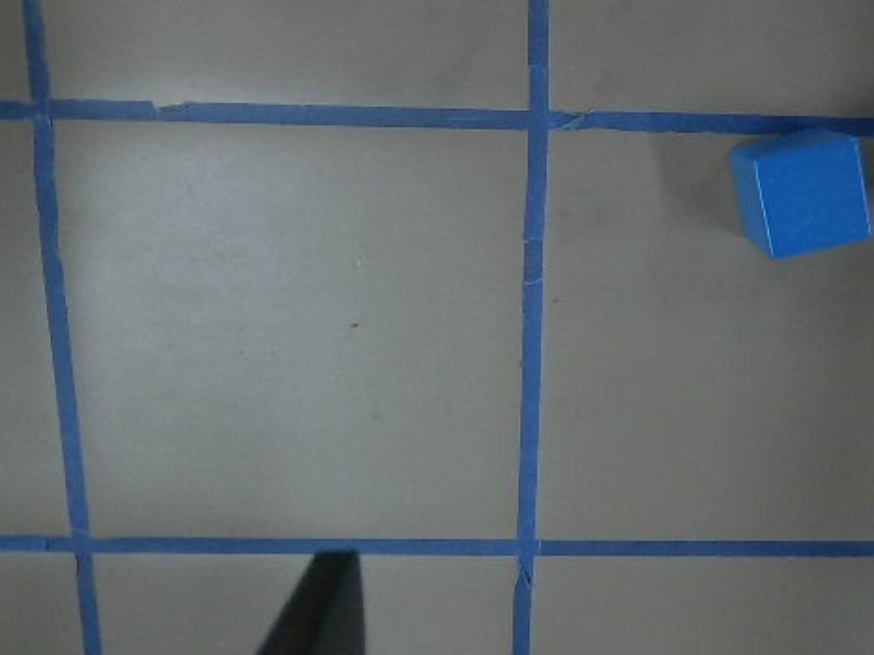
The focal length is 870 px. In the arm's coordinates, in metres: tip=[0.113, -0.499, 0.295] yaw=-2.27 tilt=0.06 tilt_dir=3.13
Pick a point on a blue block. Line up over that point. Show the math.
Blue block: at (800, 184)
Going straight down, the gripper lands at: (559, 274)
Gap right in the picture ≈ 0.109 m
Gap up in the picture ≈ 0.050 m
Picture right, in the arm's axes = (cos(yaw), sin(yaw)) = (cos(-2.27), sin(-2.27)) = (-0.644, -0.765)
Picture up, in the arm's axes = (-sin(yaw), cos(yaw)) = (0.765, -0.644)
Move = gap right · picture right + gap up · picture up = 0.109 · (-0.644, -0.765) + 0.050 · (0.765, -0.644) = (-0.032, -0.116) m
Target = tip + move = (0.113, -0.499) + (-0.032, -0.116) = (0.081, -0.615) m
Length of the move = √((-0.032)² + (-0.116)²) = 0.120 m
Lined up before moving (within 0.02 m)? 0.120 ≥ 0.02, so no
